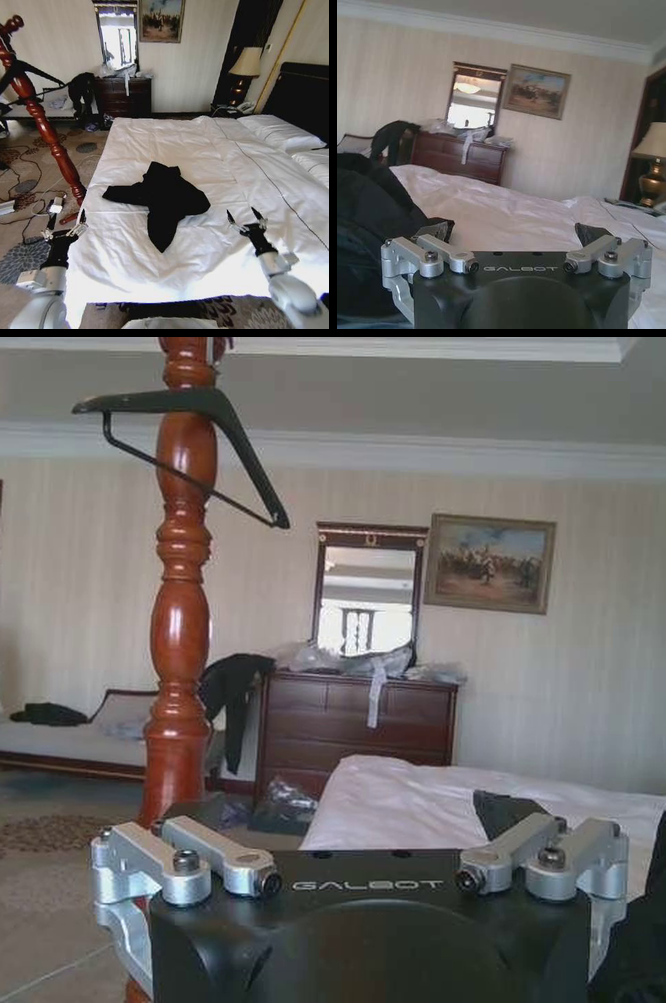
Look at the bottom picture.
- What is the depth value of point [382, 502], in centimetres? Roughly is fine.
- The depth is 376 cm.
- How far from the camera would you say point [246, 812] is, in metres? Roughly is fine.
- Roughly 3.17 m.
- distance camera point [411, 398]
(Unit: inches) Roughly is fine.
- Somewhere near 125 in.
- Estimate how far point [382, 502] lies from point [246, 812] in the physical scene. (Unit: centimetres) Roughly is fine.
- Close to 222 cm.
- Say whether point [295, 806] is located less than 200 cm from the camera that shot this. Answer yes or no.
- no
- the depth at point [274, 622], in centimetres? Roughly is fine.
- Somewhere near 381 cm.
